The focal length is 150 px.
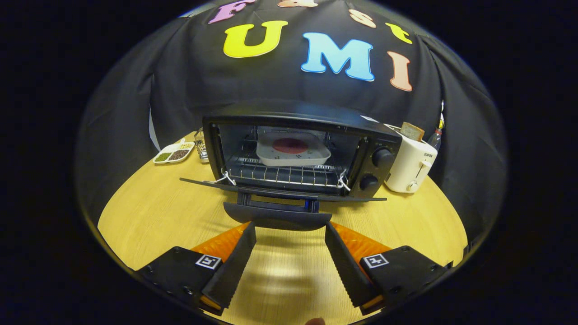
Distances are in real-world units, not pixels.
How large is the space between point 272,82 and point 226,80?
0.217 metres

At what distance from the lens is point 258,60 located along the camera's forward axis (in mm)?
465

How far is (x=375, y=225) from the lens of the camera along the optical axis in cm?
22.7

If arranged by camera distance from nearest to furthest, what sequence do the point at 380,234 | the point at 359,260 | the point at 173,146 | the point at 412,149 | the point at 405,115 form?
the point at 359,260
the point at 380,234
the point at 412,149
the point at 173,146
the point at 405,115

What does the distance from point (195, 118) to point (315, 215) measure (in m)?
0.782

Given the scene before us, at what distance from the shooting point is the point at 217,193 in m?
0.271

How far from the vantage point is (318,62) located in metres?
0.481

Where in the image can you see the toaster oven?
(298,149)

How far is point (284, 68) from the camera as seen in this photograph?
0.501 meters

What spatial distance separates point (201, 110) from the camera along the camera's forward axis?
580mm

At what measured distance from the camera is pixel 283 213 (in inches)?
5.46

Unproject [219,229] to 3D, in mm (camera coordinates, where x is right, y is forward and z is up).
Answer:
(-122, 205, -117)

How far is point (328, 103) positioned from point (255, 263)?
69.2cm

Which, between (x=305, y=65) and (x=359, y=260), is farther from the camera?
(x=305, y=65)

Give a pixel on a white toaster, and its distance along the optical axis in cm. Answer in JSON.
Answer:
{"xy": [411, 167], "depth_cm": 26.1}

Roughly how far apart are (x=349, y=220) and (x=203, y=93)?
0.800 metres

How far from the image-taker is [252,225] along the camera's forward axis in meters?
0.135

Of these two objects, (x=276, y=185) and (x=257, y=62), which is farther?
(x=257, y=62)

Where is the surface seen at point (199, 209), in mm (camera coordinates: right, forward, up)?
(-177, 233, -89)

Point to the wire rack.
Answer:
(284, 174)

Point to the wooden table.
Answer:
(149, 216)
